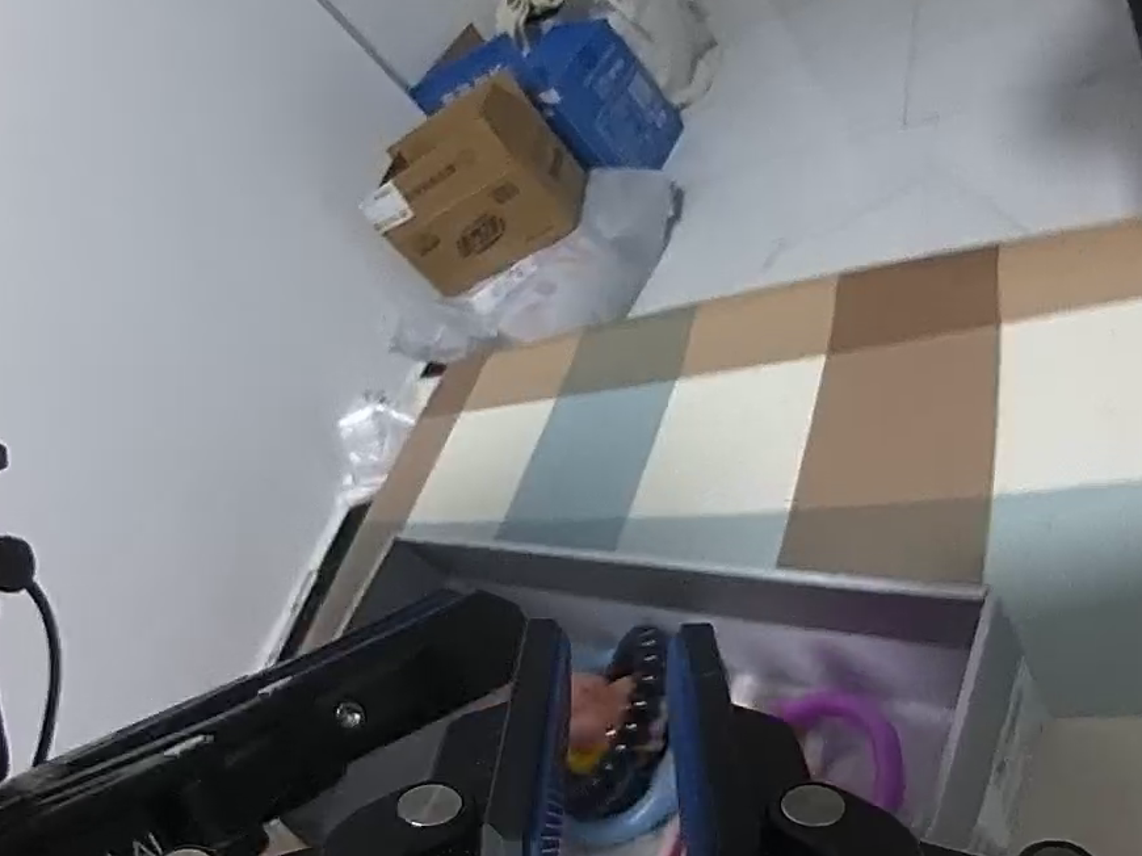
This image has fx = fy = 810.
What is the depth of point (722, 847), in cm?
7.1
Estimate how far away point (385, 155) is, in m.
1.27
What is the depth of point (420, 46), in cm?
134.7
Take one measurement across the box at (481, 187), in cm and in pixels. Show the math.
Actual size ≈ 29.0 cm
Edges: (399, 251), (551, 134)
Size in the image = √((551 - 399)² + (251 - 134)²) = 192 px
